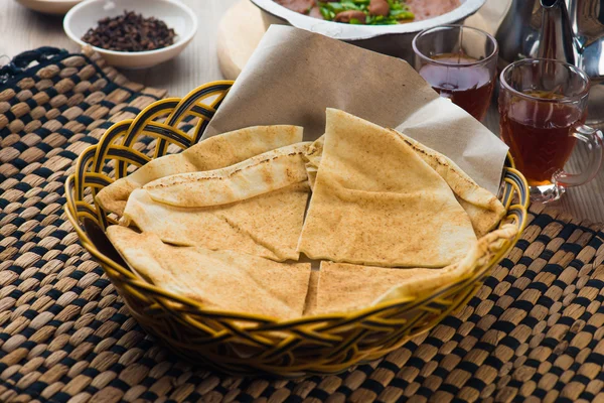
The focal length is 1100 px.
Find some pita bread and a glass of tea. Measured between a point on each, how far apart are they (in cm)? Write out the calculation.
Pita bread: pixel (200, 159), depth ≈ 70.4 cm
Glass of tea: pixel (459, 64), depth ≈ 75.7 cm
Difference across the image ≈ 18.5 cm
Depth difference = 75.7 - 70.4 = 5.3 cm
Total distance = √(difference across the image² + depth difference²) = √(18.5² + 5.3²) = 19.2 cm
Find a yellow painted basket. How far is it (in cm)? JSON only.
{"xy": [255, 330], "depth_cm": 55.6}
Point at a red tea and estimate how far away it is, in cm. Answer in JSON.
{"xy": [540, 134], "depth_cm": 72.4}
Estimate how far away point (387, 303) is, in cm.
55.5
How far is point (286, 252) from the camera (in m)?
0.663
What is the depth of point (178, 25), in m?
0.978
